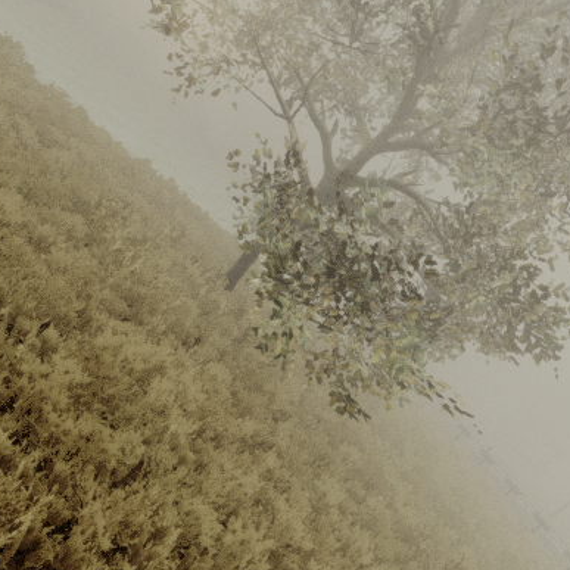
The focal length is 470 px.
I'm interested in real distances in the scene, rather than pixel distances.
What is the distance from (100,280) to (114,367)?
254 centimetres

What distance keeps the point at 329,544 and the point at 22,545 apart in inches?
130

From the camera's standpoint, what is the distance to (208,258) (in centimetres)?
1313

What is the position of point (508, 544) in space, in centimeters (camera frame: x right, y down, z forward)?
(760, 882, 1546)

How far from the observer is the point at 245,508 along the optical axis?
5362 millimetres

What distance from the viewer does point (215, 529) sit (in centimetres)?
432

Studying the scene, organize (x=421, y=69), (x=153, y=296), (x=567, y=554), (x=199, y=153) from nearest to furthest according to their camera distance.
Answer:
(x=153, y=296), (x=421, y=69), (x=567, y=554), (x=199, y=153)

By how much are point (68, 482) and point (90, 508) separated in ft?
1.24

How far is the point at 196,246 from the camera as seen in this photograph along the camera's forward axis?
1333 centimetres

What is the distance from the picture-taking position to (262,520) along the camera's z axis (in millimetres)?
5270

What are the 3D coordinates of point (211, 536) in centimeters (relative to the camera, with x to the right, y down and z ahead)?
(-73, 250, 451)

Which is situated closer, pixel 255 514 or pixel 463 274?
pixel 255 514

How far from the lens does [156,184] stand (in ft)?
50.9

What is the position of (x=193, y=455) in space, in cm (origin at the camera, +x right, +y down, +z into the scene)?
(-104, 196, 526)

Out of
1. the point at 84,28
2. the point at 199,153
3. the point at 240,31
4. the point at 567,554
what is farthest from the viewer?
the point at 84,28

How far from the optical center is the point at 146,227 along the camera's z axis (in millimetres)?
9950

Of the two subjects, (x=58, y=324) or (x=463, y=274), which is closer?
(x=58, y=324)

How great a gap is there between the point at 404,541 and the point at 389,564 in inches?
53.7

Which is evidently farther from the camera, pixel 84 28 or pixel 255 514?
pixel 84 28

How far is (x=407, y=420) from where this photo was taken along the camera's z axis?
17.8 m

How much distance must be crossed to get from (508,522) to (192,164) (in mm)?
33471

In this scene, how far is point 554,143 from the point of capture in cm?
699
